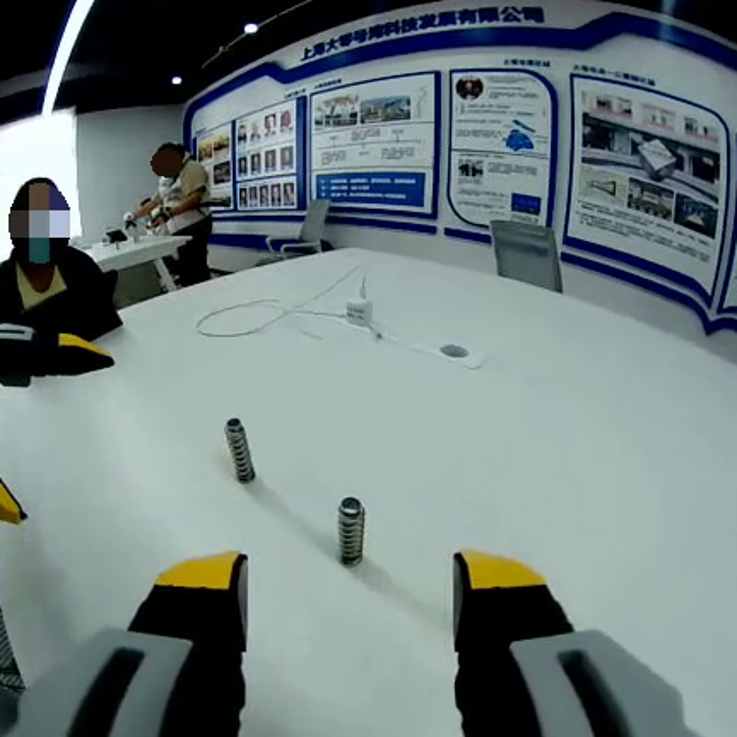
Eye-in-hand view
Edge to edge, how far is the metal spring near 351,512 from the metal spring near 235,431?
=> about 10.4 cm
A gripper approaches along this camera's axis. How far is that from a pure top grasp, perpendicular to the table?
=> about 62°
